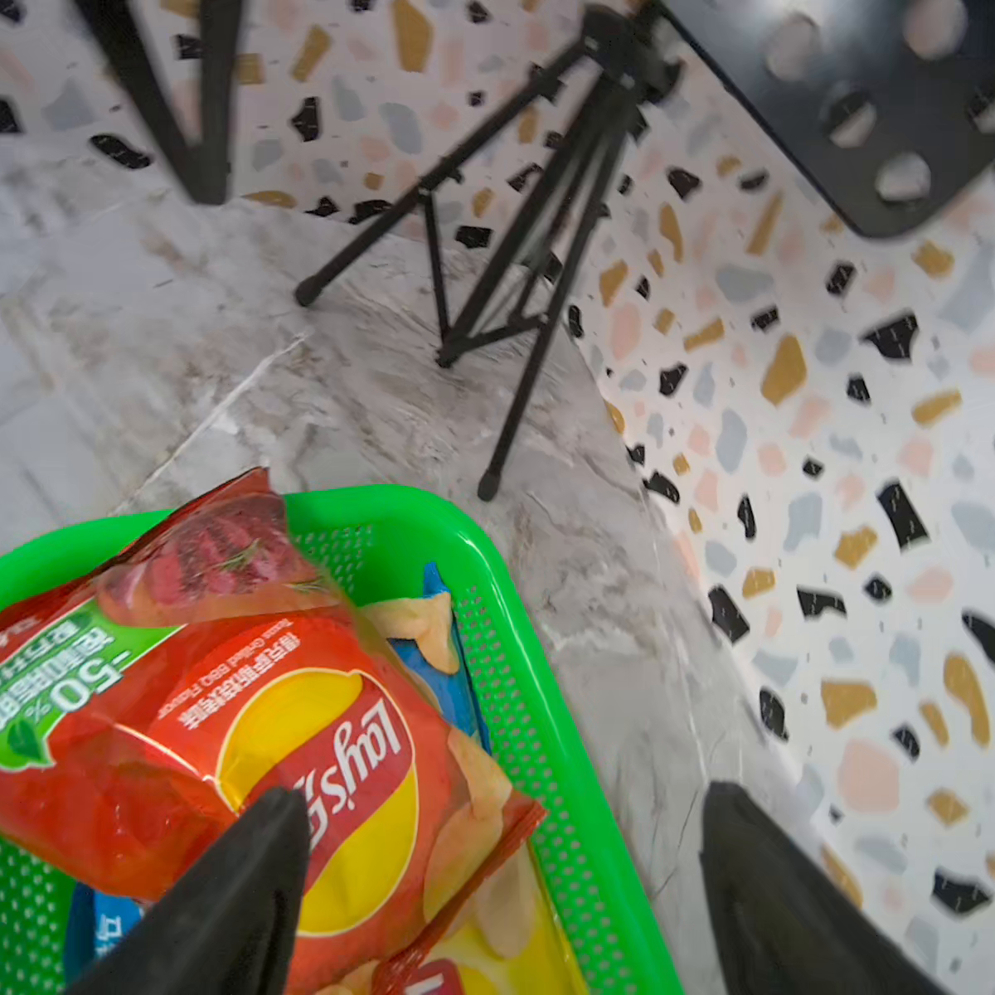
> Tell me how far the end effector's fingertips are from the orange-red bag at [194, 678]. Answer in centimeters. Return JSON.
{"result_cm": 13.5}
